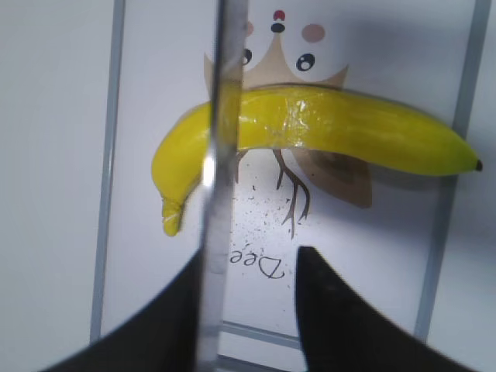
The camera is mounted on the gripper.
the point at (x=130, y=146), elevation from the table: 0.000 meters.
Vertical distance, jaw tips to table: 0.127 meters.
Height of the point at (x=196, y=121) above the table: 0.032 meters.
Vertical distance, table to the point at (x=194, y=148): 0.030 meters.
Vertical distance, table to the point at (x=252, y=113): 0.034 meters.
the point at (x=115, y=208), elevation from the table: 0.000 meters.
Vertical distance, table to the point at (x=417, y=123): 0.028 meters.
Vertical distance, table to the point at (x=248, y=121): 0.033 meters.
